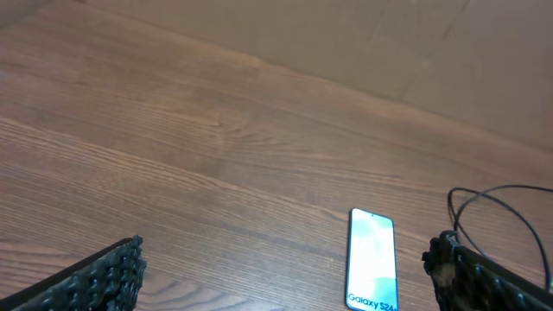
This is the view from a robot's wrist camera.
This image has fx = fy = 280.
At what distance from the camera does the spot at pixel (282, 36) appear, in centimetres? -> 65.0 cm.
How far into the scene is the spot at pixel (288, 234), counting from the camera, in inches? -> 16.6 in.
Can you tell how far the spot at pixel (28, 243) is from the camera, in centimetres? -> 33.6 cm.
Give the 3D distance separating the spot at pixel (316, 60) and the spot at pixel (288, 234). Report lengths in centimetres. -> 44.1 cm.
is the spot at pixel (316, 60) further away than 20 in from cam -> Yes.
